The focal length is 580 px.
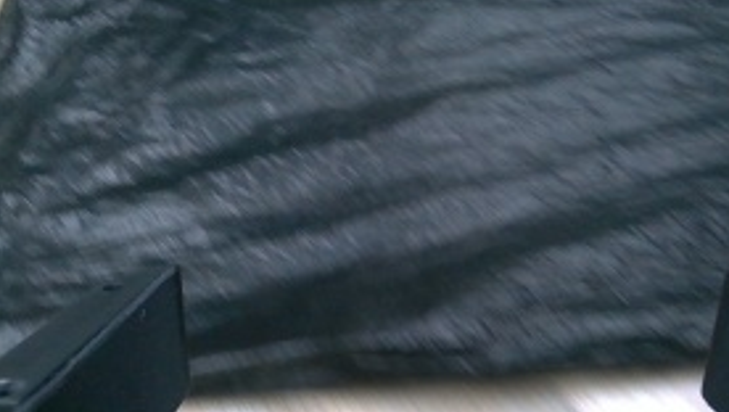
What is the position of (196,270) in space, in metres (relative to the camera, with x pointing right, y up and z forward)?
(-0.040, -0.016, 0.139)

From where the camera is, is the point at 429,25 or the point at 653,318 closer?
the point at 653,318

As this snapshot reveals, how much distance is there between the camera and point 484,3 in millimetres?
186

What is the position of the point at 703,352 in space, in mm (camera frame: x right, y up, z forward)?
(73, -32, 118)

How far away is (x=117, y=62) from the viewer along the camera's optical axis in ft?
0.593

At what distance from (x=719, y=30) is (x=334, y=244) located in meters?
0.135

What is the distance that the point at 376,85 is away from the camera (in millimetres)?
169

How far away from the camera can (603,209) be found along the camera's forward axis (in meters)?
0.140

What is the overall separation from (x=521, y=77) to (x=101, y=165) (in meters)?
0.120

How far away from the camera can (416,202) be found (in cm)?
14.6

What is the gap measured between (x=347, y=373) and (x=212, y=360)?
30mm

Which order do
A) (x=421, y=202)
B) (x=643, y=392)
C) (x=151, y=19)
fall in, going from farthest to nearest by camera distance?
(x=151, y=19)
(x=421, y=202)
(x=643, y=392)

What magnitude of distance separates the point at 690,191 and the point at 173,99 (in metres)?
0.143

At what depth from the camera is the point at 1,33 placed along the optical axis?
0.630 feet

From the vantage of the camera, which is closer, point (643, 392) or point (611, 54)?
point (643, 392)

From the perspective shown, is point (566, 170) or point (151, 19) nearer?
point (566, 170)

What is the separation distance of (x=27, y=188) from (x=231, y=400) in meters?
0.084

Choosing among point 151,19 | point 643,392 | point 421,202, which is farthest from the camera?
point 151,19

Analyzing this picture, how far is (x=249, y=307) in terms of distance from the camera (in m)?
0.132

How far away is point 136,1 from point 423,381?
0.514 feet

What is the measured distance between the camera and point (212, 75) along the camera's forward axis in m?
0.175

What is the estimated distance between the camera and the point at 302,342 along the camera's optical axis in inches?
4.98

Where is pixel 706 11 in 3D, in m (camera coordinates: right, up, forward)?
(0.106, 0.060, 0.177)
